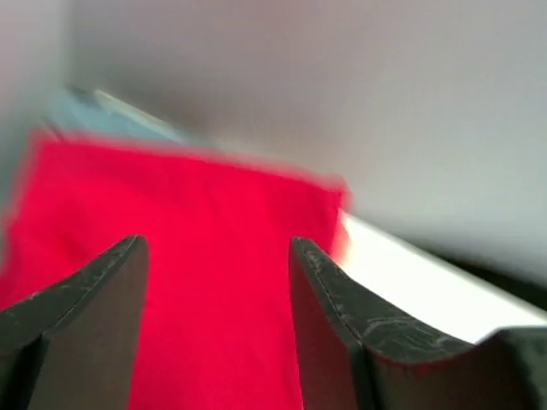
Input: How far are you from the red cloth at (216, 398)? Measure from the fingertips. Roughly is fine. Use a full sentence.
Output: Measured at the fingertips, my distance to the red cloth is 19 cm.
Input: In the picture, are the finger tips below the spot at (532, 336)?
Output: No.
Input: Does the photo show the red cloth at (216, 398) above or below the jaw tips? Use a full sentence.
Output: The red cloth at (216, 398) appears below the jaw tips in the photo.
